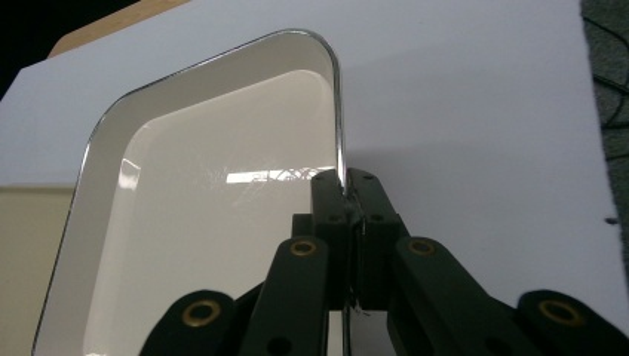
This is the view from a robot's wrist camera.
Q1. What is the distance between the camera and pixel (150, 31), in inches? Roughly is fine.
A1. 15

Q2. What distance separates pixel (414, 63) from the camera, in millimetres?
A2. 188

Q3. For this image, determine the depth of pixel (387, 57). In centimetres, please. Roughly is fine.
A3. 20

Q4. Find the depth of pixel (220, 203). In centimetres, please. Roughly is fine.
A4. 14

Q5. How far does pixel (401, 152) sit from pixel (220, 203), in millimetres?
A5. 95

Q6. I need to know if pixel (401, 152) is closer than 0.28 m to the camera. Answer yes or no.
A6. yes

